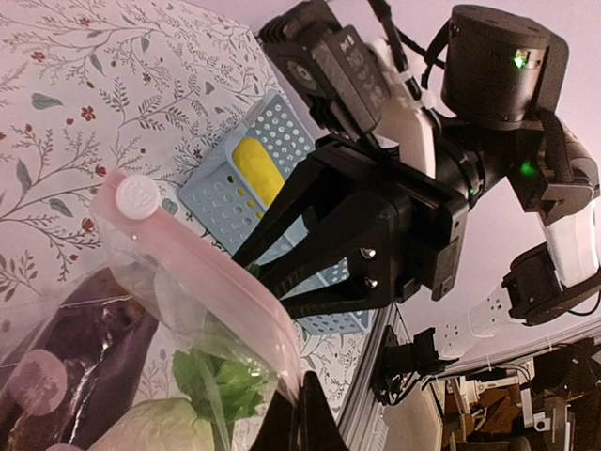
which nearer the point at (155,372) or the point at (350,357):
point at (155,372)
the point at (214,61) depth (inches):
18.3
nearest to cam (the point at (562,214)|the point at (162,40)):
point at (562,214)
